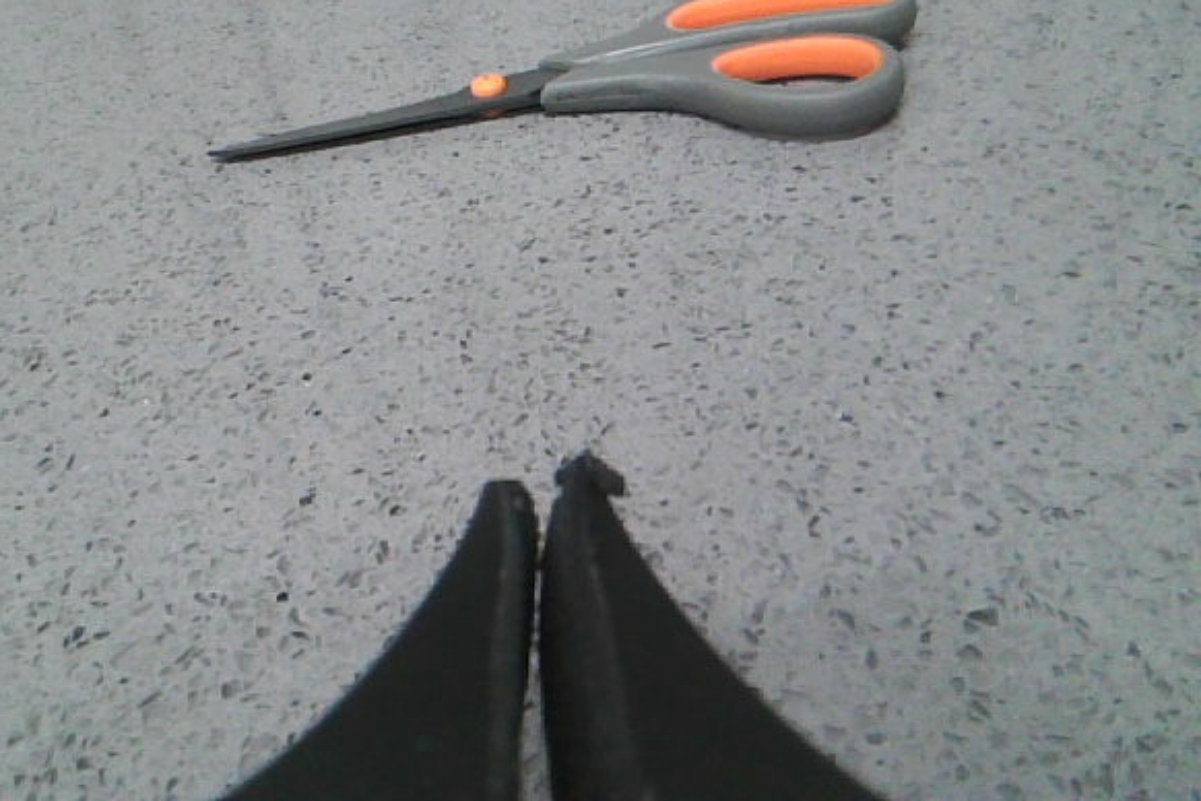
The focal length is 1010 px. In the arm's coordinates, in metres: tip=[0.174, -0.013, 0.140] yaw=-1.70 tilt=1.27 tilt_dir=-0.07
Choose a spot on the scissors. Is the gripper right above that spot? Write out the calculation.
Scissors: pixel (665, 52)
Going straight down, the gripper lands at: (579, 728)
Offset right in the image: about 0.031 m
Offset up in the image: about 0.195 m
Image right, in the arm's axes = (cos(yaw), sin(yaw)) = (cos(-1.70), sin(-1.70)) = (-0.129, -0.992)
Image up, in the arm's axes = (-sin(yaw), cos(yaw)) = (0.992, -0.129)
Move = offset right * image right + offset up * image up = 0.031 * (-0.129, -0.992) + 0.195 * (0.992, -0.129) = (0.189, -0.056) m
Target = tip + move = (0.174, -0.013) + (0.189, -0.056) = (0.363, -0.069) m
Length of the move = sqrt(0.189^2 + (-0.056)^2) = 0.197 m
Lined up (within 0.02 m)? 0.197 >= 0.02, so no
